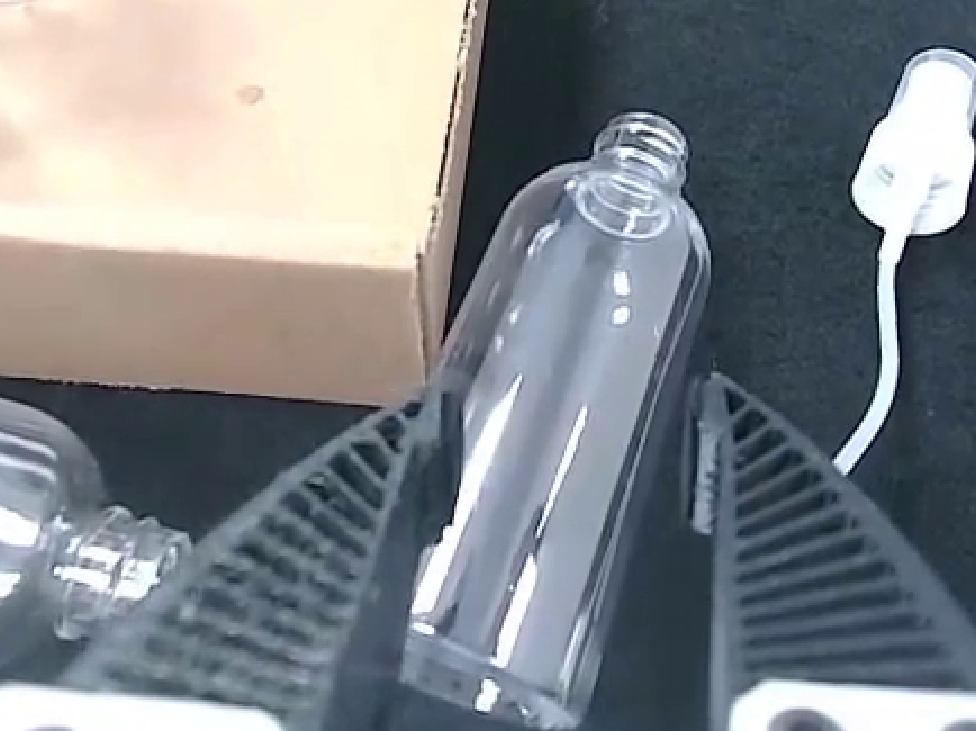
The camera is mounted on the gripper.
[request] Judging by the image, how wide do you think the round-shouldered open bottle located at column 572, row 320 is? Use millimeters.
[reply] around 36 mm
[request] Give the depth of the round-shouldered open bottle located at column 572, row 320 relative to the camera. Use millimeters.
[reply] around 172 mm
